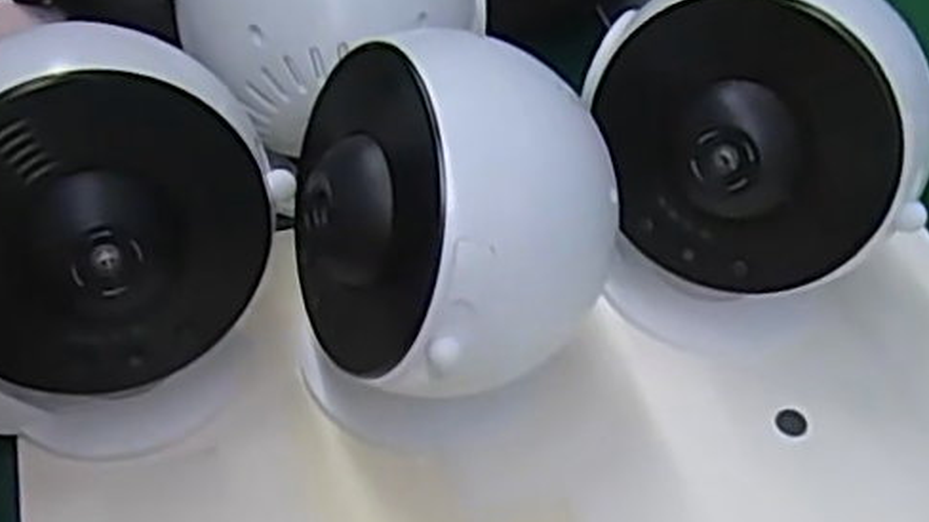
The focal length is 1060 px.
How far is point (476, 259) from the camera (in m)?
0.283
